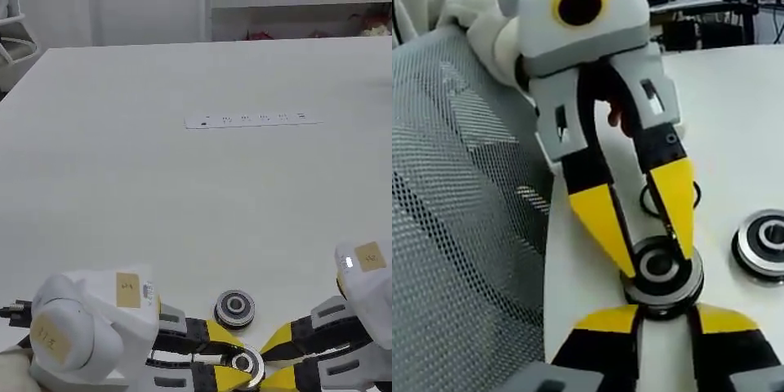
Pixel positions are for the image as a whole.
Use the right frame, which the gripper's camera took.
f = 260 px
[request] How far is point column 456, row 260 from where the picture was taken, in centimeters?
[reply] 15.3 centimeters
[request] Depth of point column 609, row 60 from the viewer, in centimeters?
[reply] 14.5 centimeters
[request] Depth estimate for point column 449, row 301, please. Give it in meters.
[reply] 0.136 meters
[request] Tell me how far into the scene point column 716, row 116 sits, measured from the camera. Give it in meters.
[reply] 0.241 meters
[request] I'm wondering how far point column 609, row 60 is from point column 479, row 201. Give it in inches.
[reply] 5.5 inches
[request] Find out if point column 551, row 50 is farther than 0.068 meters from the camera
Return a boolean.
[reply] true
